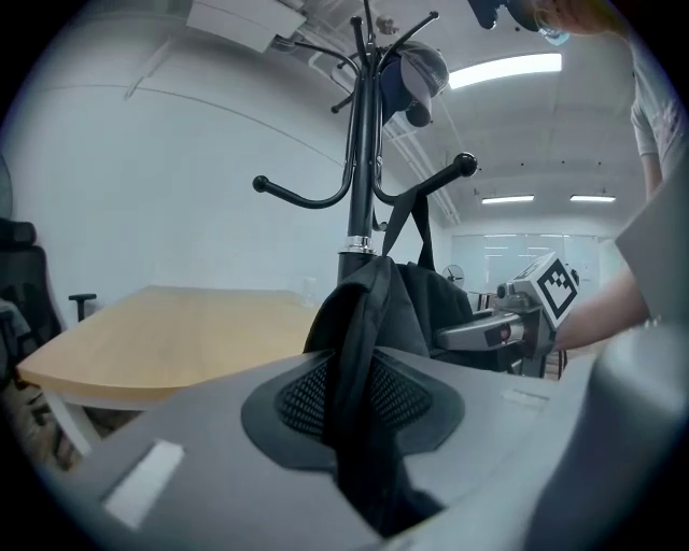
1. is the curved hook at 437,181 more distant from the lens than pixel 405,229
No
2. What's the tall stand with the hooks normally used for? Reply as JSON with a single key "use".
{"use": "hanging coats, hats and bags"}
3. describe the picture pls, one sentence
A fisheye wrist-camera view of an office-like room, with a black bag and a cap hanging on a coat stand, a table to the left, and a person at the right by a gripper device with a black-and-white marker.
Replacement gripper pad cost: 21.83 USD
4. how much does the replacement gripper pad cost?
The replacement gripper pad costs 21.83 USD.
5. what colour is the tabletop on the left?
Light wood / tan
